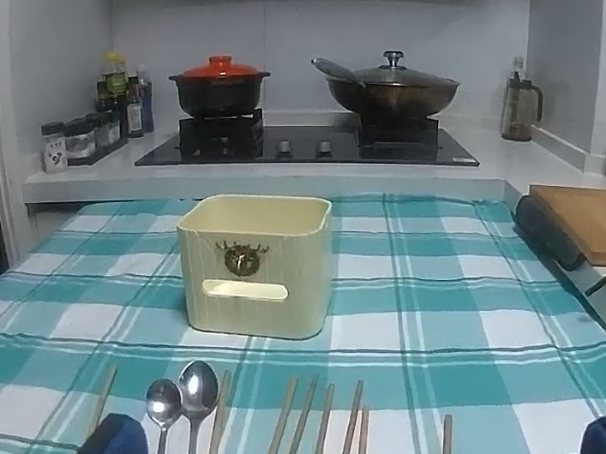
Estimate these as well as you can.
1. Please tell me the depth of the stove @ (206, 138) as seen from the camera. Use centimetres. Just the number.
118.6
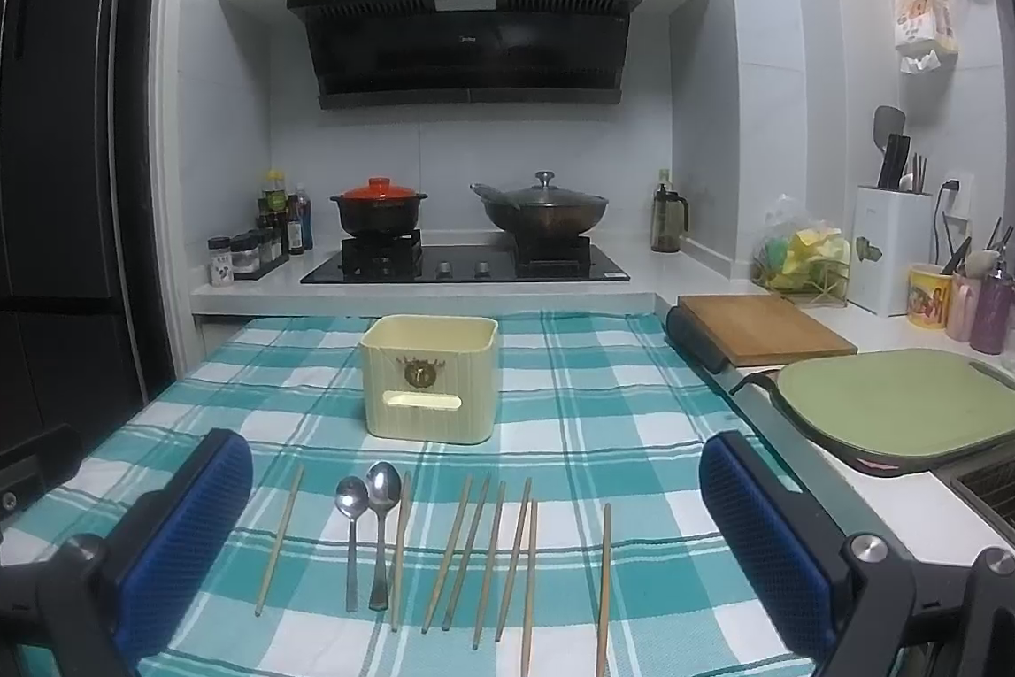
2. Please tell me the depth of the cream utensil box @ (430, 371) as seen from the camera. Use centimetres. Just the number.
62.0
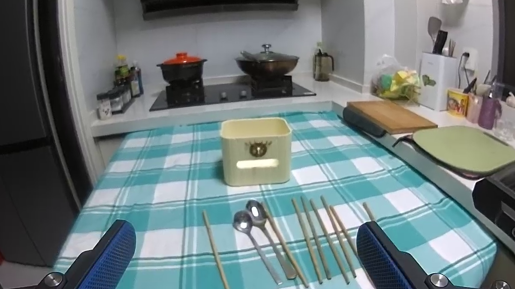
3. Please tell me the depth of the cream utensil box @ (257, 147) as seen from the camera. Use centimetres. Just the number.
57.8
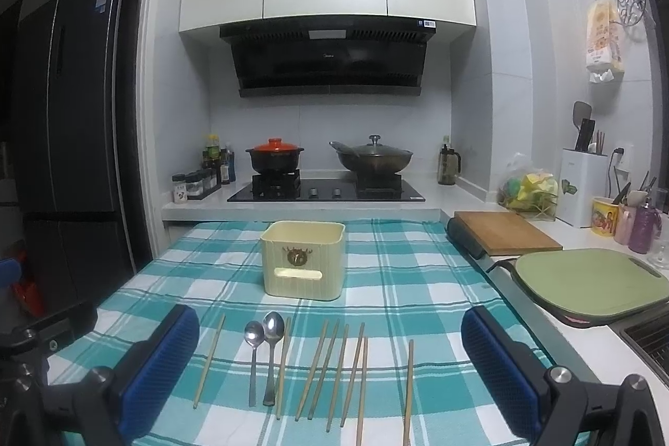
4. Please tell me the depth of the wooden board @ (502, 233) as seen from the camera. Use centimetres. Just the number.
72.9
